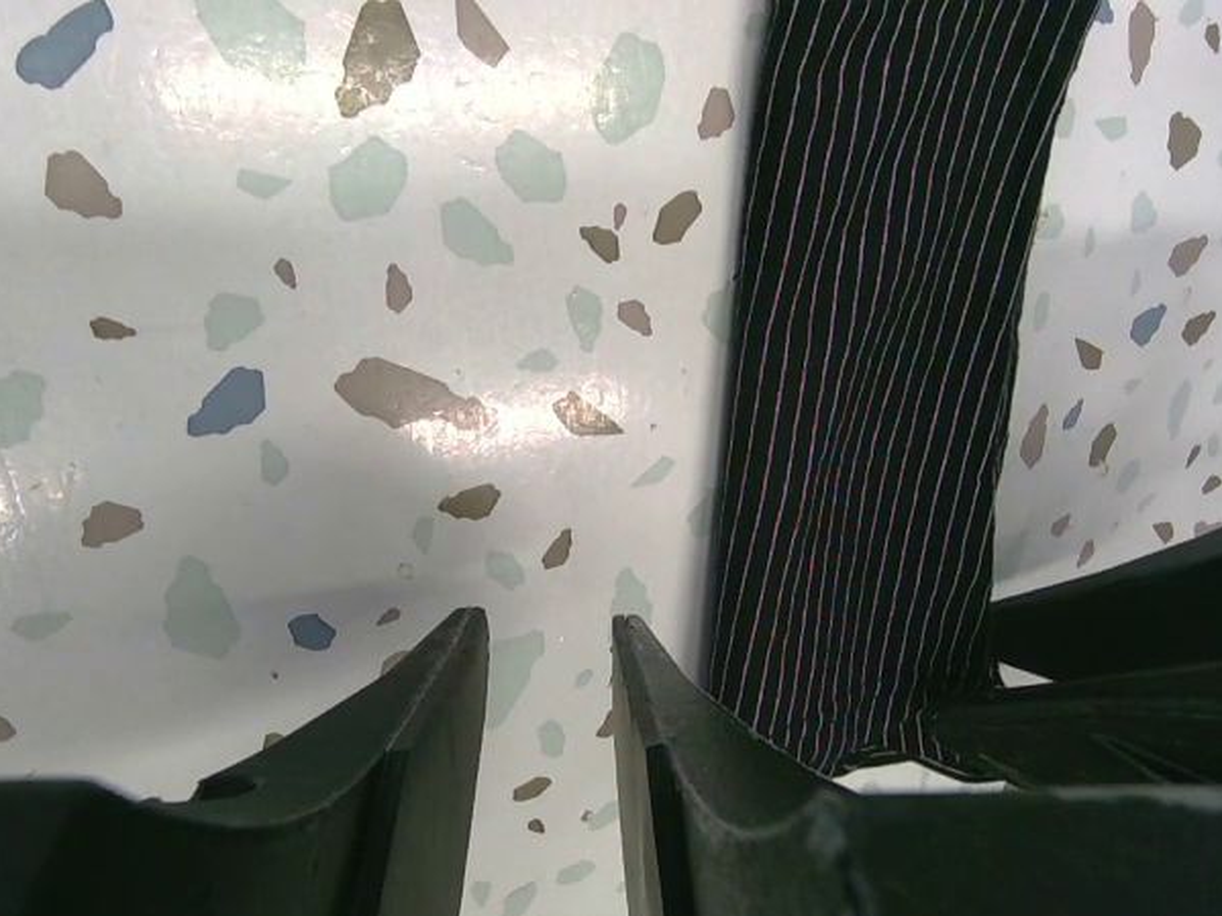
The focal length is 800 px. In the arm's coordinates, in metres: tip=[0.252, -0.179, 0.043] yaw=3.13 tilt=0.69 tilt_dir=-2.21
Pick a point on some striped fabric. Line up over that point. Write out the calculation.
Striped fabric: pixel (902, 121)
Where the gripper would land: (488, 566)
Gap right in the image ~ 0.104 m
Gap up in the image ~ 0.097 m
Image right, in the arm's axes = (cos(yaw), sin(yaw)) = (cos(3.13), sin(3.13)) = (-1.000, 0.012)
Image up, in the arm's axes = (-sin(yaw), cos(yaw)) = (-0.012, -1.000)
Move = gap right * image right + gap up * image up = 0.104 * (-1.000, 0.012) + 0.097 * (-0.012, -1.000) = (-0.105, -0.096) m
Target = tip + move = (0.252, -0.179) + (-0.105, -0.096) = (0.147, -0.275) m
Distance to move = sqrt((-0.105)**2 + (-0.096)**2) = 0.142 m
Already lined up (within 0.02 m)? 0.142 >= 0.02, so no
